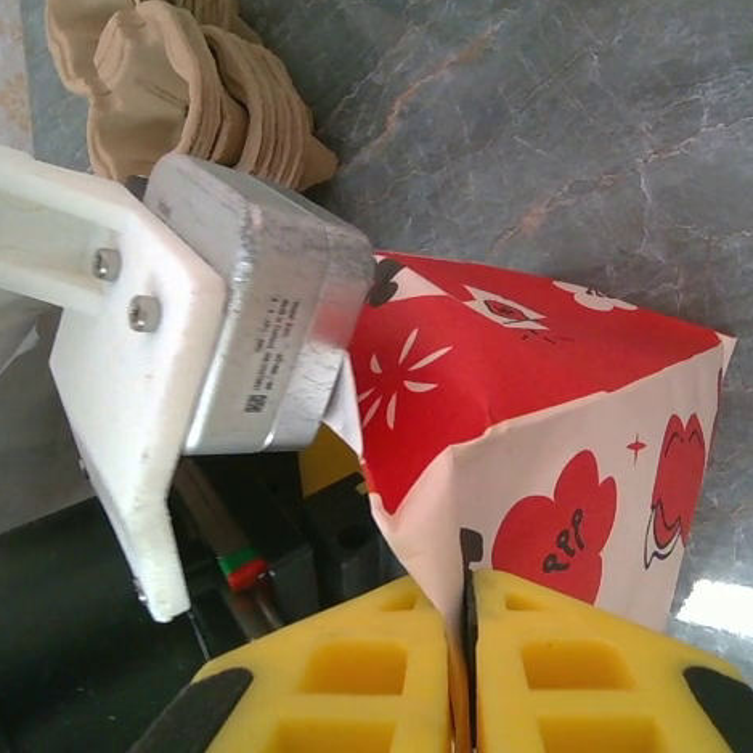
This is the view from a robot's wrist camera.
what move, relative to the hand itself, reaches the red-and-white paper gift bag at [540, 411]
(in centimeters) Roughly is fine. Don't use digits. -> Right: one centimetre / up: two centimetres / forward: two centimetres
